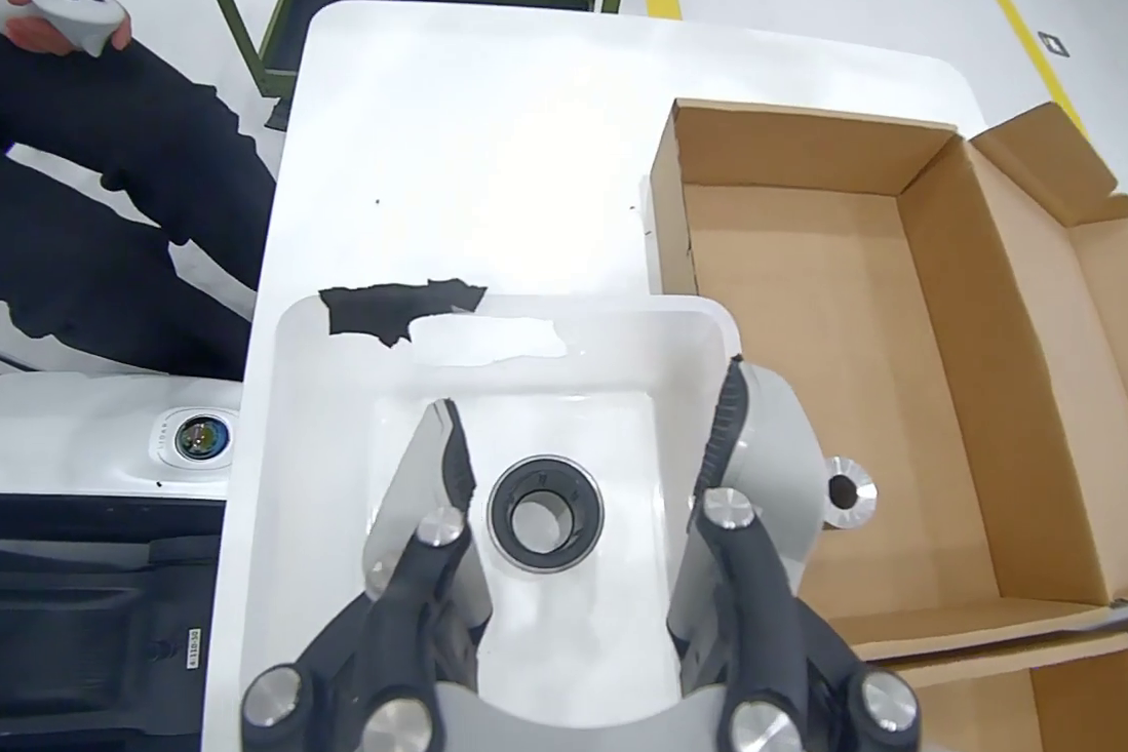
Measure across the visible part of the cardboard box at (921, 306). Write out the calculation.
Physical size ≈ 32.2 cm
Endpoints: (847, 116), (1049, 631)
Size in the image = sqrt((1049 - 847)^2 + (631 - 116)^2) = 553 px
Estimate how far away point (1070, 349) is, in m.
0.30
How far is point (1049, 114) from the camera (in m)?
0.30
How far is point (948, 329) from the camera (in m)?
0.34
